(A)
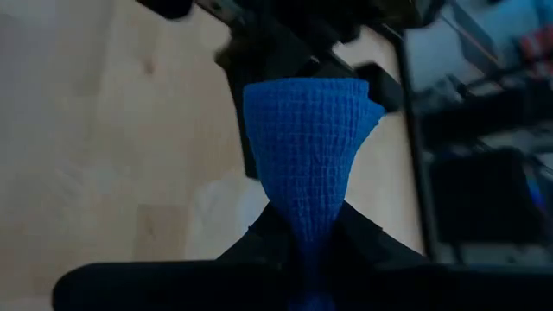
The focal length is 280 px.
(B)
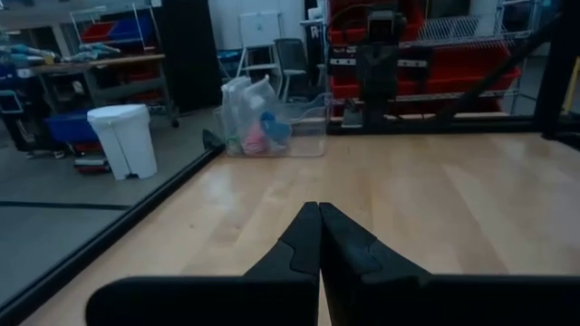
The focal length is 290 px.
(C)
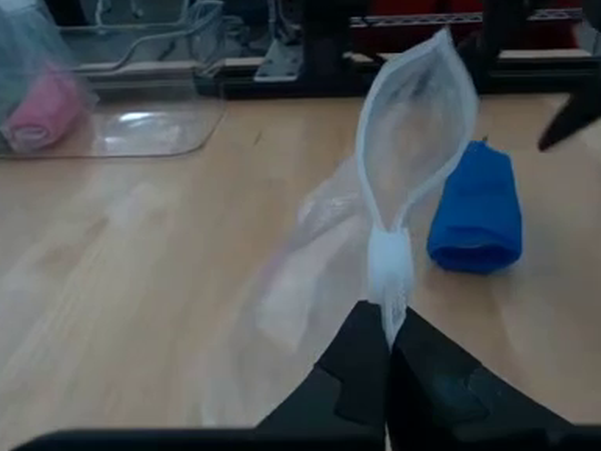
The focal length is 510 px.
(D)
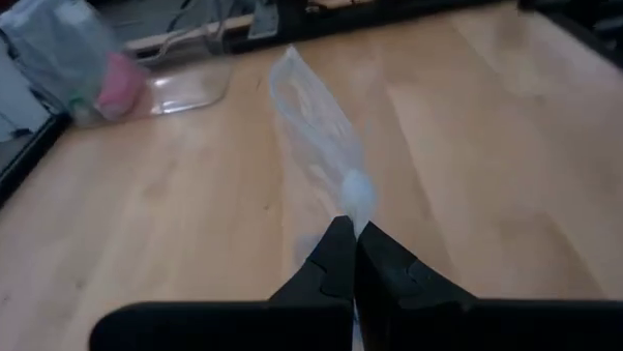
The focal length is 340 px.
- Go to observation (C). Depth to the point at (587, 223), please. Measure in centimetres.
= 33.1
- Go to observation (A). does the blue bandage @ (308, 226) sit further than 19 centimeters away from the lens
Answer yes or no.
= no
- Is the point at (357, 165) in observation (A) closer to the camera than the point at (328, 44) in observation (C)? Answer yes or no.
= yes
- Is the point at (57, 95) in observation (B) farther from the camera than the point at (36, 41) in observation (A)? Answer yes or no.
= yes
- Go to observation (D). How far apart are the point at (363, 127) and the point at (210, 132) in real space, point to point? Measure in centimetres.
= 19.2
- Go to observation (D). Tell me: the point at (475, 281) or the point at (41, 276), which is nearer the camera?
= point at (475, 281)
